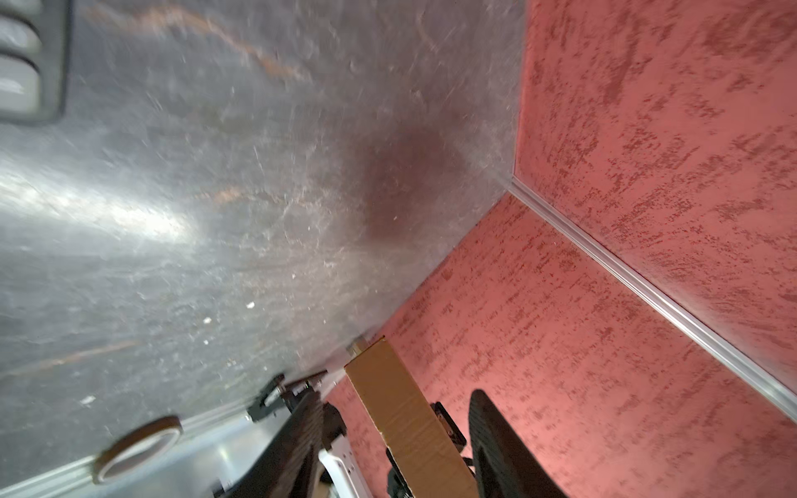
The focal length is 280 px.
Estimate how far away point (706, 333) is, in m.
0.667
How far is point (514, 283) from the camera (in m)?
0.862
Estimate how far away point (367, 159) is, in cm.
31.9
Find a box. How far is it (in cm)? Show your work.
Pixel: (436, 472)
Edge pixels: (386, 444), (435, 414)
Size in pixels = sqrt((435 - 386)^2 + (444 - 414)^2) = 57 px
True size ≈ 4.2 cm
Depth = focal length * true size / size in pixels = 280 * 4.2 / 57 = 20.6 cm
